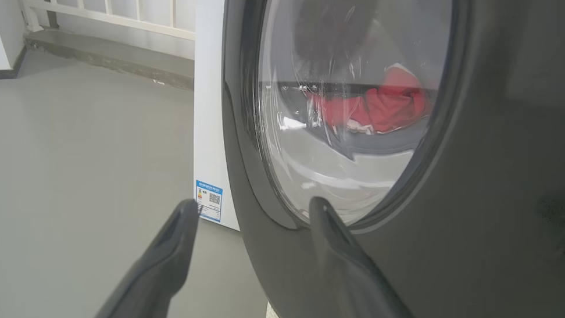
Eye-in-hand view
1. Of the two, the spot at 120,200 and the spot at 150,72, which is closest to the camera?
spot at 120,200
2. Of the two, the spot at 124,52 and the spot at 109,250, which is closest to the camera?
spot at 109,250
3. Of the two, the spot at 151,84 and the spot at 208,172, which is closest to the camera?
spot at 208,172
4. Distance of the spot at 120,200 relative to the spot at 124,52 (millimeters)?
856
5. What's the depth to the spot at 218,210 (millimeters)?
616
6. How far do you reckon the spot at 151,84 is from the spot at 218,210 (millimeters)?
823
